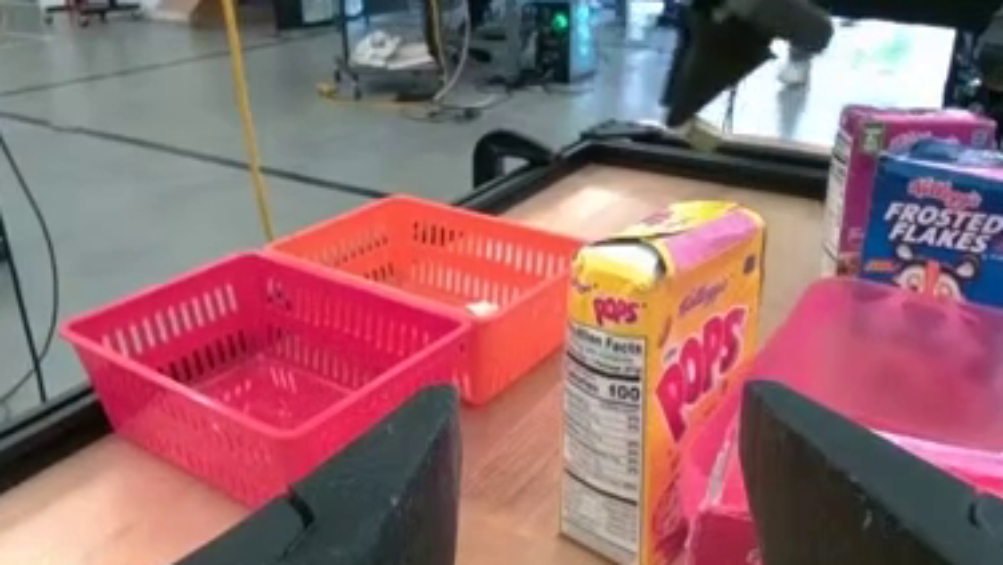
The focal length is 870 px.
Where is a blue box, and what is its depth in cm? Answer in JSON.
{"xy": [964, 202], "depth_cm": 38.7}
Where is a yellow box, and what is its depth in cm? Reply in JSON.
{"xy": [664, 290], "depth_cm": 27.6}
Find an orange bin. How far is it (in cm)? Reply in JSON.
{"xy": [488, 266], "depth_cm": 50.4}
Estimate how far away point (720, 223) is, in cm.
30.2
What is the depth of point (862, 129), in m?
0.470
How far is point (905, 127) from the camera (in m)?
0.465
